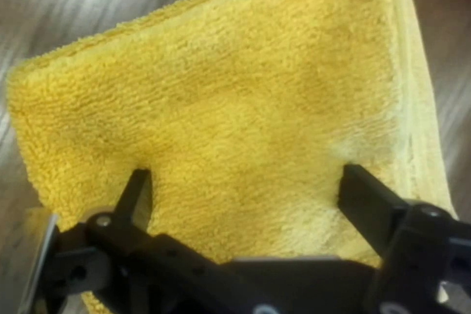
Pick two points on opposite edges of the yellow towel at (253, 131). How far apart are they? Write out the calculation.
True size ≈ 18.0 cm
Endpoints: (29, 181), (433, 91)
Apparent size = √((433 − 29)² + (181 − 91)²) = 414 px
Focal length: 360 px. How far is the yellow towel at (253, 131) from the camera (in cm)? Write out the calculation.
Distance from the camera = focal length × true size ÷ apparent size = 360 × 18.0 ÷ 414 = 15.7 cm
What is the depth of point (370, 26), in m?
0.149
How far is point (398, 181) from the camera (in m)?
0.162
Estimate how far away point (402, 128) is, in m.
0.155
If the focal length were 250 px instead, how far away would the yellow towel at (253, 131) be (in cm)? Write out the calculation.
Distance from the camera = focal length × true size ÷ apparent size = 250 × 18.0 ÷ 414 = 10.9 cm
